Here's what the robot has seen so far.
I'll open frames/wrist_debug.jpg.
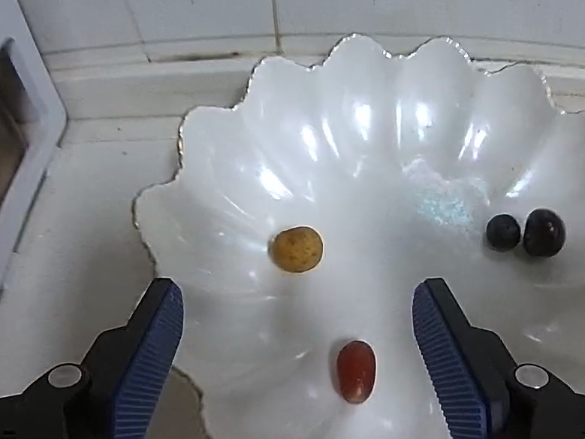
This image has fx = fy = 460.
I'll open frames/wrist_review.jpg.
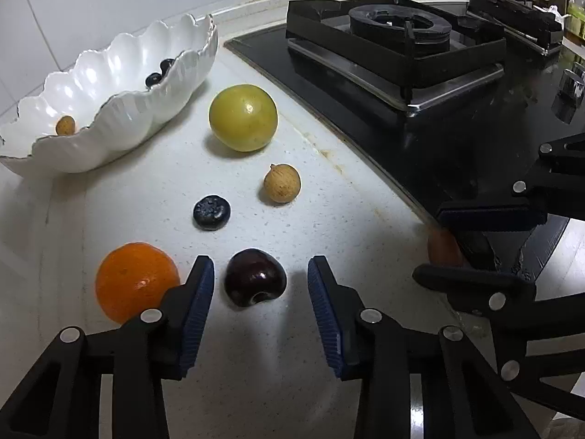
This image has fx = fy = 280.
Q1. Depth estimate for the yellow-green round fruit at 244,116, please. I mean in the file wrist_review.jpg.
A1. About 178 mm.

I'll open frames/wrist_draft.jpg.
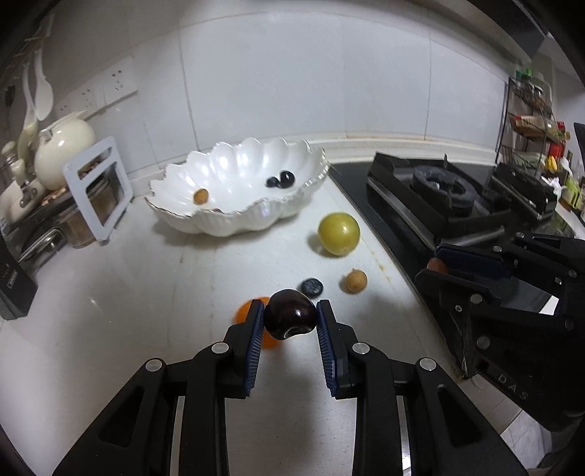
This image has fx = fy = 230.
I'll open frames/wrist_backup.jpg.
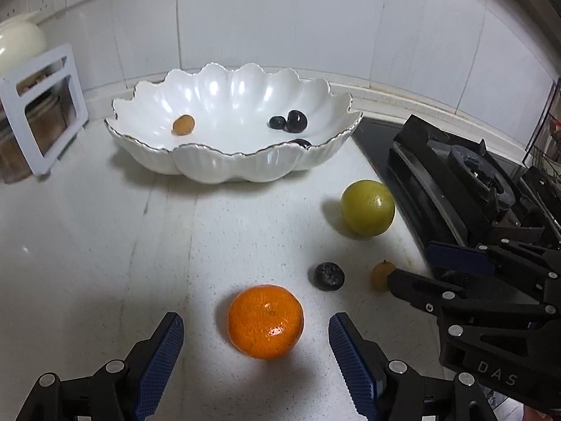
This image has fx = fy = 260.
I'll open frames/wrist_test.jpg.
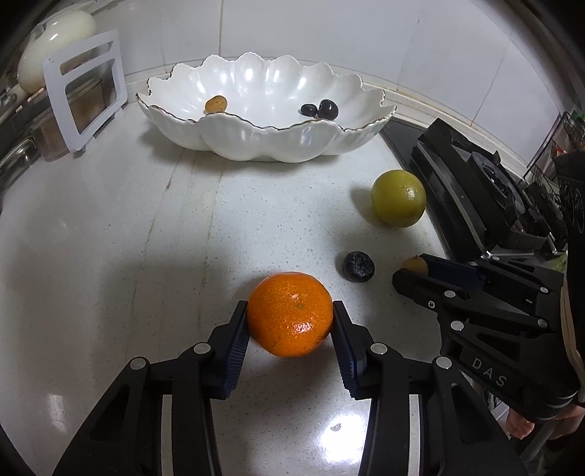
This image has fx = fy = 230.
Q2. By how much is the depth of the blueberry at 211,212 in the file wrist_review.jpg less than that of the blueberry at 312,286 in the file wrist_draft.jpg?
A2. 52 mm.

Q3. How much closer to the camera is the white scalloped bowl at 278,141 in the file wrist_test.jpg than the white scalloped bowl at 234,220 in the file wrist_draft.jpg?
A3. 92 mm.

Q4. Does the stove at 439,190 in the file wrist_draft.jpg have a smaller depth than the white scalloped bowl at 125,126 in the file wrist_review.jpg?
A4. No.

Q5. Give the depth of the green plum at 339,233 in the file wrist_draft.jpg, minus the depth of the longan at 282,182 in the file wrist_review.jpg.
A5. 73 mm.

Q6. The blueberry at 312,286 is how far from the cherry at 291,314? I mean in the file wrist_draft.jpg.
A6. About 105 mm.

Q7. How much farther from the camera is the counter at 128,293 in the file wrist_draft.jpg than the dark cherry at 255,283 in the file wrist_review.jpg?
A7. 110 mm.

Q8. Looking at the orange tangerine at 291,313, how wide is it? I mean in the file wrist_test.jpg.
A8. About 41 mm.

